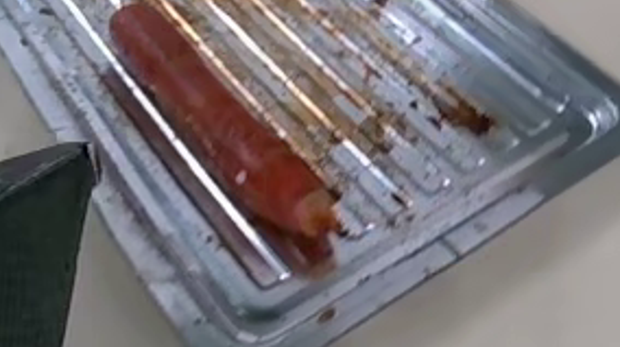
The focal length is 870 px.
In this picture, how far from the camera is the reddish sausage? (in cm) Leave out the unit.
24.2
How wide is the reddish sausage, so I know how far to open the claw? (in cm) Leave out the unit.
1.9
